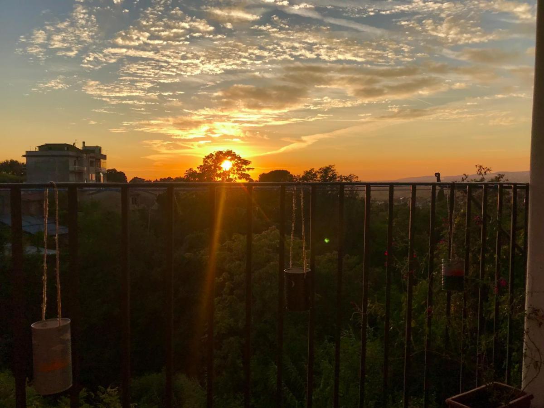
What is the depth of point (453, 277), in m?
2.148
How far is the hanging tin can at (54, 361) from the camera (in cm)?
110.8
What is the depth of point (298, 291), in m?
1.661
